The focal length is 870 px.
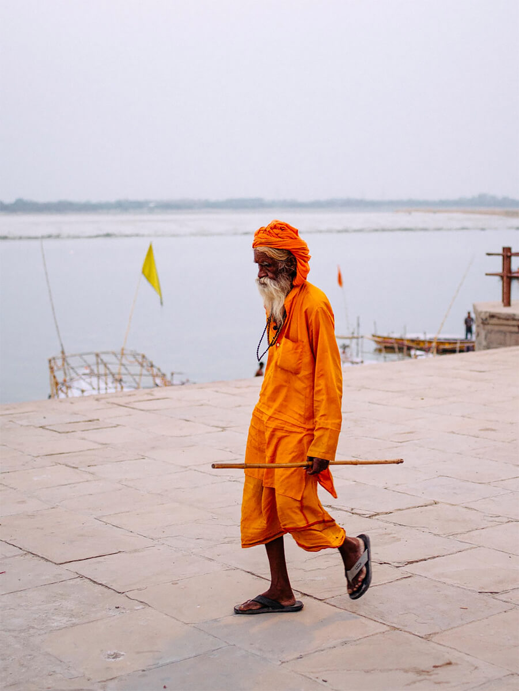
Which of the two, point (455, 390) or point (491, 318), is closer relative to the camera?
point (455, 390)

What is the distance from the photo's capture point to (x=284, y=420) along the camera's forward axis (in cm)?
321

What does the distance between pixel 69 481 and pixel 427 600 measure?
257 centimetres

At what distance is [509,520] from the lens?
173 inches

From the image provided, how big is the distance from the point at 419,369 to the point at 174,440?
4099 millimetres

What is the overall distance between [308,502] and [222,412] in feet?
14.0

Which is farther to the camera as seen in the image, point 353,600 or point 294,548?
point 294,548

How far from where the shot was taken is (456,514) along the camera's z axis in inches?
177

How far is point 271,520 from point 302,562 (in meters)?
0.70

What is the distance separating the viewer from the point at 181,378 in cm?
3844

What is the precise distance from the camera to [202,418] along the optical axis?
7.10 meters

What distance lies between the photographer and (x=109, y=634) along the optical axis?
3107 mm

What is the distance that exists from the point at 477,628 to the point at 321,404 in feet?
3.19

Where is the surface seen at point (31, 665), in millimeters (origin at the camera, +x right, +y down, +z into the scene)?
(-752, 1056, 2873)

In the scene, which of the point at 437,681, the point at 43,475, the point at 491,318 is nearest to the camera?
the point at 437,681

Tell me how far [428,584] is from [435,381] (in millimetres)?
5352

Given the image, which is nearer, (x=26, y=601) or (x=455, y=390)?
(x=26, y=601)

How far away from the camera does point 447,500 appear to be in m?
4.77

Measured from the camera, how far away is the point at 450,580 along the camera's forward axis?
359cm

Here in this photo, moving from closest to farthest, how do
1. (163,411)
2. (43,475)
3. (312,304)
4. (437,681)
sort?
1. (437,681)
2. (312,304)
3. (43,475)
4. (163,411)

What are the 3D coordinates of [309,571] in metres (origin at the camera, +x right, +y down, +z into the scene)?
(0.21, 0.97, 3.74)

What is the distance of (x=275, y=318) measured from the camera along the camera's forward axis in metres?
3.31

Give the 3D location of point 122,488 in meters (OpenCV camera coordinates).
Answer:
(-0.80, 0.83, 5.08)
